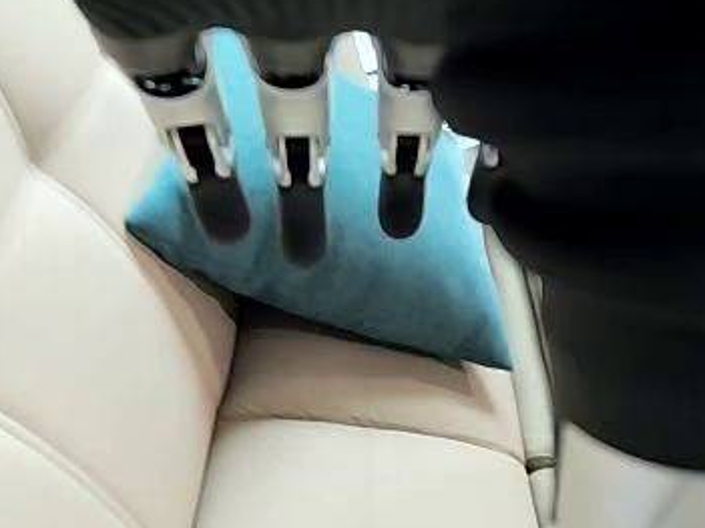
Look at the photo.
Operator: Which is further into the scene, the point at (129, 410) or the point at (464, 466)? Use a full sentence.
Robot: Between the point at (129, 410) and the point at (464, 466), the more distant from the lens is the point at (464, 466).
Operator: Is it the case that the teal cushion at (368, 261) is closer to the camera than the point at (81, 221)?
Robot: no
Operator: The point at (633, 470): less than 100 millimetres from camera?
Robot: yes
